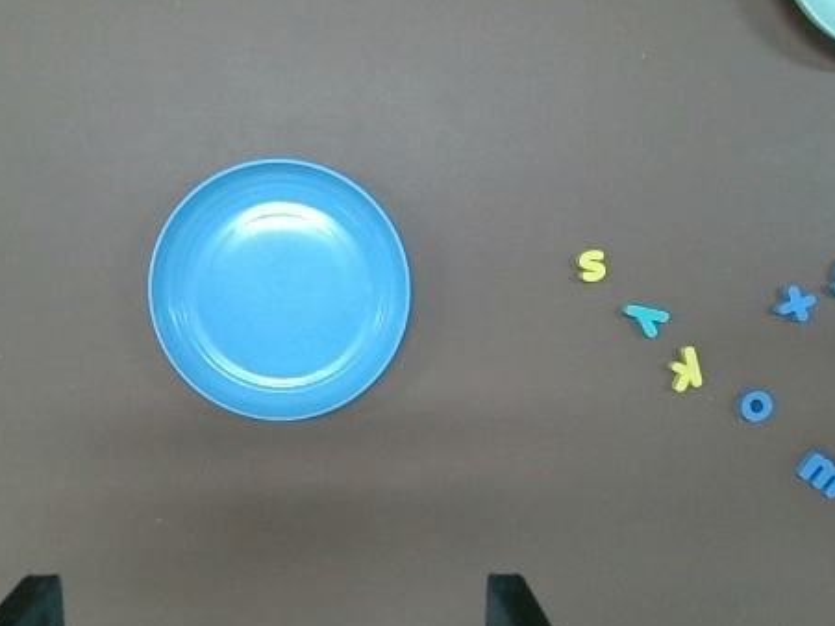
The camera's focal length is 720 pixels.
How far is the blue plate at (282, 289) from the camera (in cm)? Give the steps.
Physical size ≈ 19.9 cm
Edges: (149, 290), (411, 290)
Apparent size = 411 − 149 = 262 px
Distance = focal length × physical size / apparent size = 720 × 19.9 / 262 = 54.7 cm
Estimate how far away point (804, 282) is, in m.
0.564
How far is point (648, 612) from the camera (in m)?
0.591
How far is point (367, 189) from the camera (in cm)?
55.9
